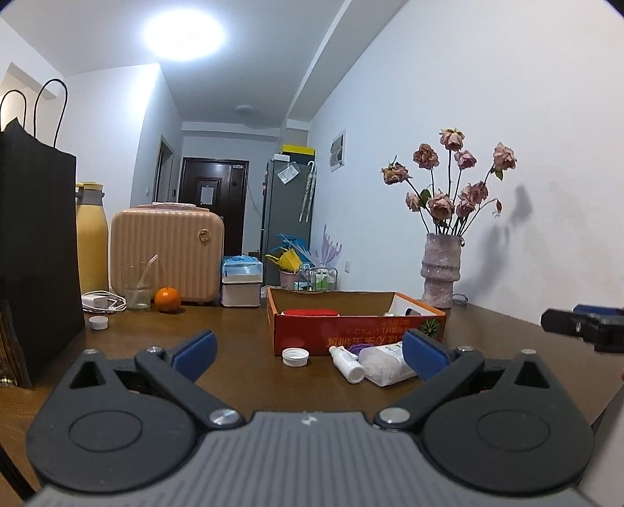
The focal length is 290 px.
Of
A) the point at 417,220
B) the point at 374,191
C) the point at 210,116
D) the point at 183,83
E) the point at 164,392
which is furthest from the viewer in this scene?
the point at 210,116

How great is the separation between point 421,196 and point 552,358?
571 millimetres

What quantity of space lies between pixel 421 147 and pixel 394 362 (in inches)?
24.52

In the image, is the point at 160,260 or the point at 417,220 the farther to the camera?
the point at 417,220

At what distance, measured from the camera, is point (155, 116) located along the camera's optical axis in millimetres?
2771

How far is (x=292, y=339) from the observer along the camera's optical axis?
460 millimetres

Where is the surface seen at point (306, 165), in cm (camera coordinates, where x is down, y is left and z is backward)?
(-115.4, 6.3, -338.8)

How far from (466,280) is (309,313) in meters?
0.73

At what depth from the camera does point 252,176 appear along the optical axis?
4874 mm

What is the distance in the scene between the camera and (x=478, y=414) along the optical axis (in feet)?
0.18

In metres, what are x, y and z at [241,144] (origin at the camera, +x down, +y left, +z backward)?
(-2.040, 1.236, -4.741)

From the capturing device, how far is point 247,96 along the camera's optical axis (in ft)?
11.13

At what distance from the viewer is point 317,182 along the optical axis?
3281 mm

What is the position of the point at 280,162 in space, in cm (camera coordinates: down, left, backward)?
(-116.0, 36.3, -327.6)

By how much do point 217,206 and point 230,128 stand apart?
4.489ft

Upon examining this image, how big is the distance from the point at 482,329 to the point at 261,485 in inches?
30.25

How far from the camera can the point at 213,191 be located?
4.74 m

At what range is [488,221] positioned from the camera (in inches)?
36.18

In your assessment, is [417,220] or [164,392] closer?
[164,392]

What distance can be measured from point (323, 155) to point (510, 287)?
105.25 inches

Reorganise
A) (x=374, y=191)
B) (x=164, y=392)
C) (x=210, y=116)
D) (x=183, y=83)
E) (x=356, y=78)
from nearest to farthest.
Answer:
(x=164, y=392), (x=374, y=191), (x=356, y=78), (x=183, y=83), (x=210, y=116)

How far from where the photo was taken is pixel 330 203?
2.77 meters

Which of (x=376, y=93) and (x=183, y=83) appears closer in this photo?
(x=376, y=93)
